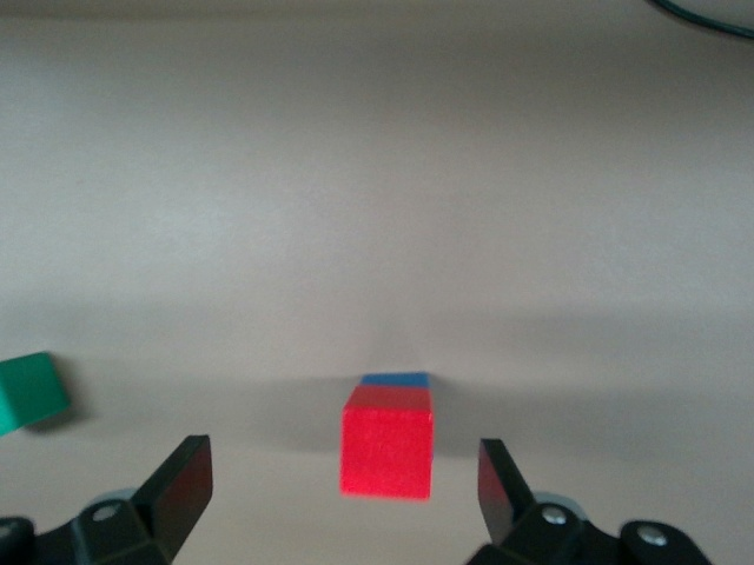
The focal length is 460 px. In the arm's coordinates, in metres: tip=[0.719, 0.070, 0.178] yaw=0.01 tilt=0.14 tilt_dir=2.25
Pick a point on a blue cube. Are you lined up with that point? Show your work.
Blue cube: at (396, 380)
Going straight down, the gripper lands at: (384, 362)
Gap right in the picture ≈ 0.010 m
Gap up in the picture ≈ -0.010 m
Picture right, in the arm's axes = (cos(yaw), sin(yaw)) = (cos(0.01), sin(0.01)) = (1.000, 0.010)
Picture up, in the arm's axes = (-sin(yaw), cos(yaw)) = (-0.010, 1.000)
Move = gap right × picture right + gap up × picture up = 0.010 × (1.000, 0.010) + (-0.010) × (-0.010, 1.000) = (0.010, -0.010) m
Target = tip + move = (0.719, 0.070) + (0.010, -0.010) = (0.729, 0.060) m
Distance to move = √(0.010² + (-0.010)²) = 0.014 m
Lined up (within 0.02 m)? 0.014 < 0.02, so yes
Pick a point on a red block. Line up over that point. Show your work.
Red block: at (388, 445)
Going straight down, the gripper lands at: (384, 362)
Gap right in the picture ≈ 0.009 m
Gap up in the picture ≈ -0.031 m
Picture right, in the arm's axes = (cos(yaw), sin(yaw)) = (cos(0.01), sin(0.01)) = (1.000, 0.010)
Picture up, in the arm's axes = (-sin(yaw), cos(yaw)) = (-0.010, 1.000)
Move = gap right × picture right + gap up × picture up = 0.009 × (1.000, 0.010) + (-0.031) × (-0.010, 1.000) = (0.009, -0.031) m
Target = tip + move = (0.719, 0.070) + (0.009, -0.031) = (0.728, 0.039) m
Distance to move = √(0.009² + (-0.031)²) = 0.032 m
Already lined up (within 0.02 m)? 0.032 ≥ 0.02, so no
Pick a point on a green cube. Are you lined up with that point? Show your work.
Green cube: at (28, 392)
Going straight down, the gripper lands at: (384, 362)
Gap right in the picture ≈ -0.259 m
Gap up in the picture ≈ -0.017 m
Picture right, in the arm's axes = (cos(yaw), sin(yaw)) = (cos(0.01), sin(0.01)) = (1.000, 0.010)
Picture up, in the arm's axes = (-sin(yaw), cos(yaw)) = (-0.010, 1.000)
Move = gap right × picture right + gap up × picture up = -0.259 × (1.000, 0.010) + (-0.017) × (-0.010, 1.000) = (-0.259, -0.020) m
Target = tip + move = (0.719, 0.070) + (-0.259, -0.020) = (0.460, 0.050) m
Distance to move = √((-0.259)² + (-0.020)²) = 0.260 m
Lined up (within 0.02 m)? 0.260 ≥ 0.02, so no
